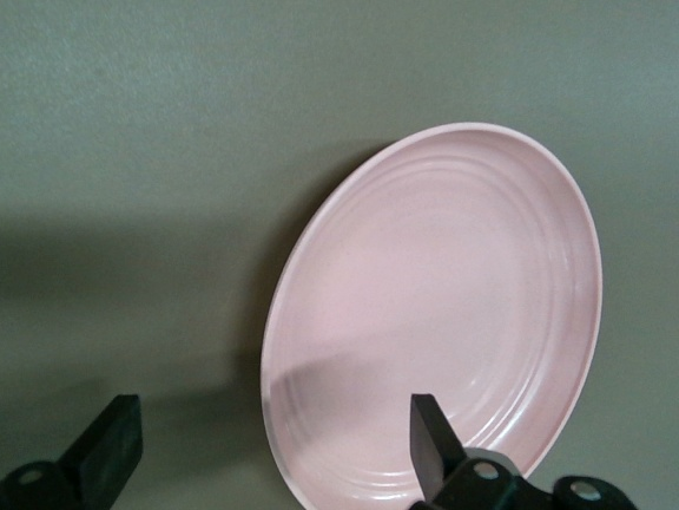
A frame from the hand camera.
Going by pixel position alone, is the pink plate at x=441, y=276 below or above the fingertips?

above

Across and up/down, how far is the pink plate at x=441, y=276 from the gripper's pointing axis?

right by 7.8 cm and up by 3.4 cm

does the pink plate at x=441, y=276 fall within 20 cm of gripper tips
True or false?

true

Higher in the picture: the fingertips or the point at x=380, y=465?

the fingertips

